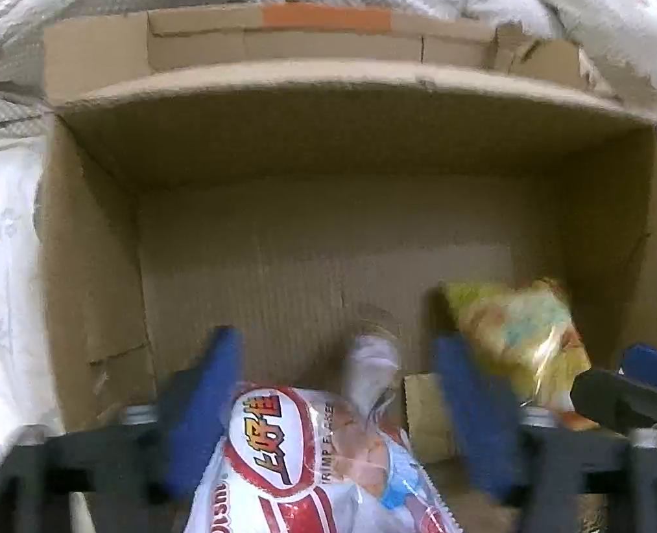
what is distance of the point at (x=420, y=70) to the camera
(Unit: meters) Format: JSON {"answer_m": 0.127}
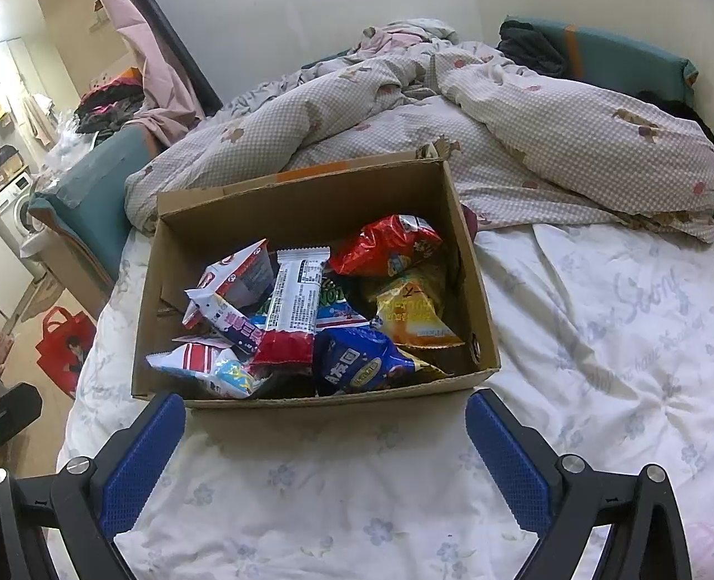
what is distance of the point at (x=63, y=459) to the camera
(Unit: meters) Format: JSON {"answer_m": 0.271}
